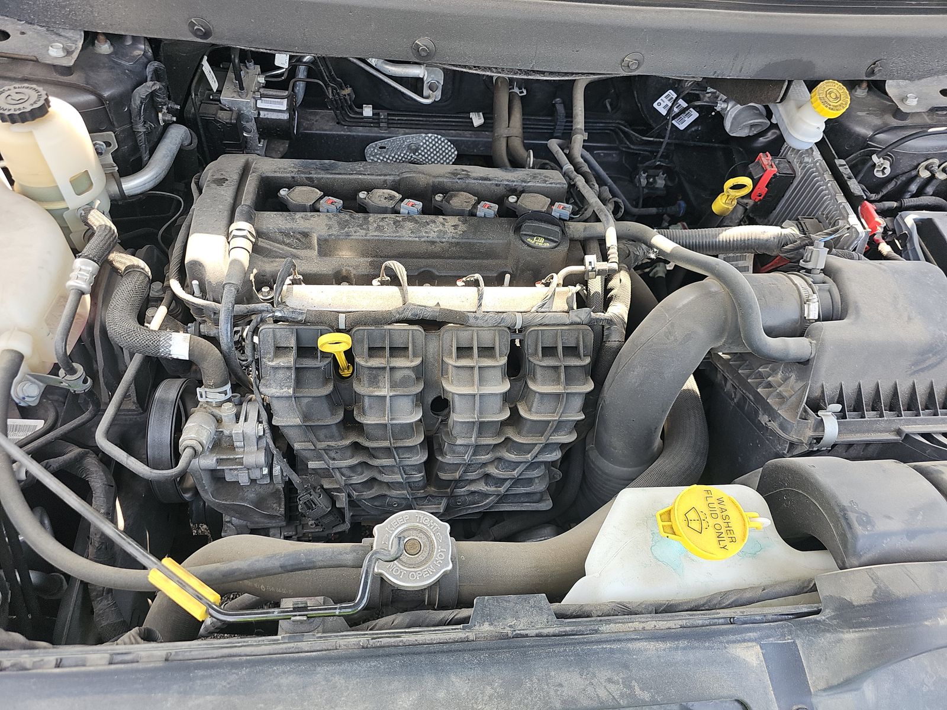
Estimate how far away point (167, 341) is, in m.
0.649
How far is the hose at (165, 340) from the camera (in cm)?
68.9
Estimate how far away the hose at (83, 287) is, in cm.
70.1
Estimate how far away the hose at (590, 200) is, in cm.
80.7
